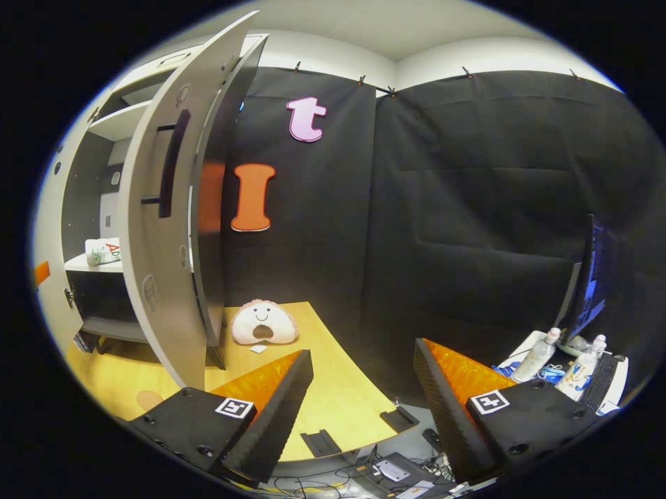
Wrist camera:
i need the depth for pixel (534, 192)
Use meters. Estimated at 0.498m.
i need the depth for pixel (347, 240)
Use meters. Estimated at 1.037m.
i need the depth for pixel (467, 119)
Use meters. Estimated at 0.634m.
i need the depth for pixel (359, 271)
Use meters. Estimated at 1.093m.
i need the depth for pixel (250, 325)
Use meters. Estimated at 0.614m.
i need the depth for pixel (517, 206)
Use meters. Estimated at 0.563m.
